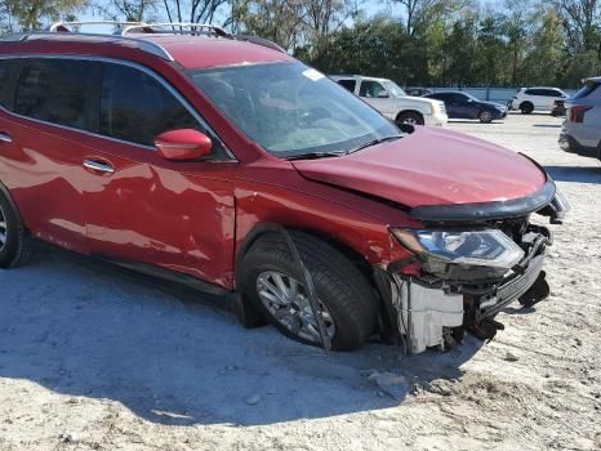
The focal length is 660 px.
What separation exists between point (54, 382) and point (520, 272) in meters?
2.59

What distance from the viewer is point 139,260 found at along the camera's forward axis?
4291 millimetres

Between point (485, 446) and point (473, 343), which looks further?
point (473, 343)

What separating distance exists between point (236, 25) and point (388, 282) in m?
61.6

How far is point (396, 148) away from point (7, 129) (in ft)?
9.43

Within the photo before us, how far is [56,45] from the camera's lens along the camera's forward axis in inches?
187

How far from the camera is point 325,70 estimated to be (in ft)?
204

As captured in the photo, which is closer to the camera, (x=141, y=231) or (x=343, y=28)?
(x=141, y=231)

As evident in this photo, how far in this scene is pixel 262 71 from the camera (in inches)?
177

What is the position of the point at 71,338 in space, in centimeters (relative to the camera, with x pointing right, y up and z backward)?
(-141, -70, -409)

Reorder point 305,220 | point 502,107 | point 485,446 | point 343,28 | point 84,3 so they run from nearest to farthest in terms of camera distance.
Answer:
point 485,446 < point 305,220 < point 502,107 < point 84,3 < point 343,28

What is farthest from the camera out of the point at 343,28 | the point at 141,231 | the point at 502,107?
the point at 343,28

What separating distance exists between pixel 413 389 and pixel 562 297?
1.87 metres

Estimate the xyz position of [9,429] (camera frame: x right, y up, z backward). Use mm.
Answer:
(-1362, -958, -3116)

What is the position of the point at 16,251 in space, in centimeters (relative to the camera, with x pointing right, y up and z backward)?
(-218, -20, -510)

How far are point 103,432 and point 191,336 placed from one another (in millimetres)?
1050

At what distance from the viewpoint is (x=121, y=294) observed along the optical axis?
478cm

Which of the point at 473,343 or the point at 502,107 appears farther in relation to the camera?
the point at 502,107

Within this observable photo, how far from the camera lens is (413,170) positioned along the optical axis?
11.9 feet

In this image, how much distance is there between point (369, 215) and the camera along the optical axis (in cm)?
335

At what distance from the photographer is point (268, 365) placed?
12.1ft

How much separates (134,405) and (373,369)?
50.3 inches

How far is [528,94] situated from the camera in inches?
1441
